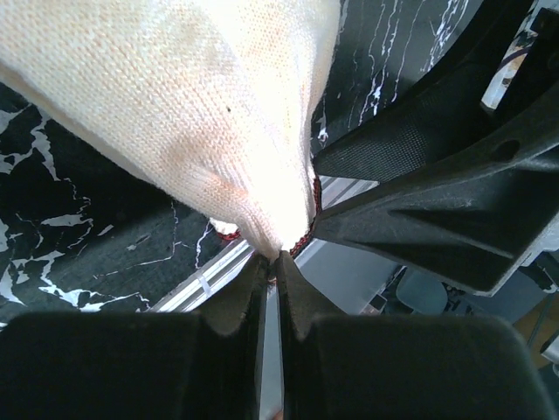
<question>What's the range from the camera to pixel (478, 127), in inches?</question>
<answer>It's about 6.4 inches away.</answer>
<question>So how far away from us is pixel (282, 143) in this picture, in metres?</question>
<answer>Pixel (282, 143) sits about 0.126 metres away.</answer>
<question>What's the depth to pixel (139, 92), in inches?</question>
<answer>Around 3.7 inches.</answer>
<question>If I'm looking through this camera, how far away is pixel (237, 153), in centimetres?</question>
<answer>I'd estimate 11.5 centimetres.</answer>
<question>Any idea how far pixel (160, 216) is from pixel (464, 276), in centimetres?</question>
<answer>The distance is about 13.4 centimetres.</answer>
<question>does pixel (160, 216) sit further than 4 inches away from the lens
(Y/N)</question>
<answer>Y</answer>
